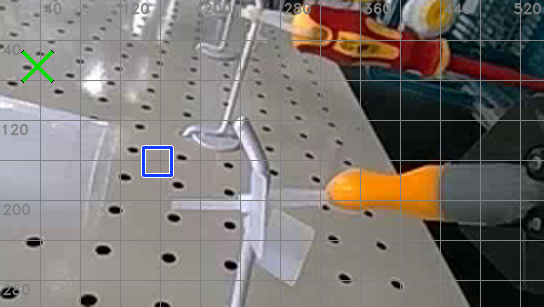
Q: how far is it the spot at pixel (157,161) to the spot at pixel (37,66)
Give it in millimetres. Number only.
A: 138
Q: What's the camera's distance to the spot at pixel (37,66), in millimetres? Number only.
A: 336
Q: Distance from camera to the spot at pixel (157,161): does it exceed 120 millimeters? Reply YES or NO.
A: YES
